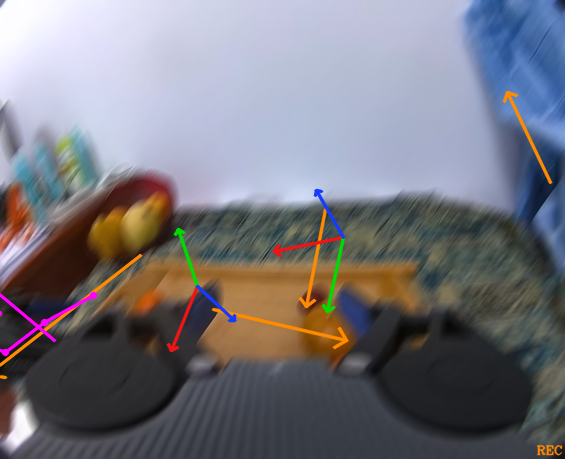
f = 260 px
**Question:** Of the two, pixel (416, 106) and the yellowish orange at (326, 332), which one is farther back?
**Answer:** pixel (416, 106)

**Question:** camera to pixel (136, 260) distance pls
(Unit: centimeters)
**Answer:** 43.1

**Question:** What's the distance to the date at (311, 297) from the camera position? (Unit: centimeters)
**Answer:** 26.2

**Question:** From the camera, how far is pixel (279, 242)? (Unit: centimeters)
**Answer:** 39.5

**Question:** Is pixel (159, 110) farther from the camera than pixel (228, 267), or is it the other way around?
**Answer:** pixel (159, 110)

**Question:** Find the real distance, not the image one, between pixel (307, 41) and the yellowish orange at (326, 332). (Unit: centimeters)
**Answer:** 49.6

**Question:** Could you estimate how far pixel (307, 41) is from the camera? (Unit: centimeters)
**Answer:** 42.0

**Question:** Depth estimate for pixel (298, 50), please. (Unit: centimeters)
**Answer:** 43.4

